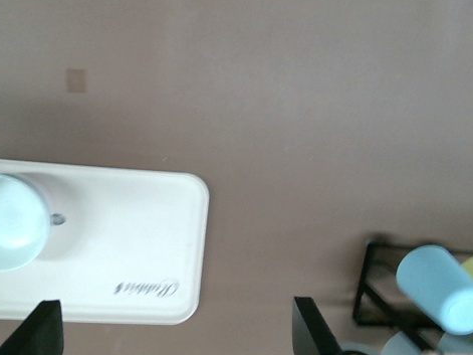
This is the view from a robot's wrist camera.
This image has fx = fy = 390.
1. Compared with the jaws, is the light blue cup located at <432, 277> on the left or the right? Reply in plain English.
Right, that's it.
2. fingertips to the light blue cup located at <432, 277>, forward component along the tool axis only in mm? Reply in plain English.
297mm from the fingertips.
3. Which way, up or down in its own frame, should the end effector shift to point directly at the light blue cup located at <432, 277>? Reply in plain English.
It's down.
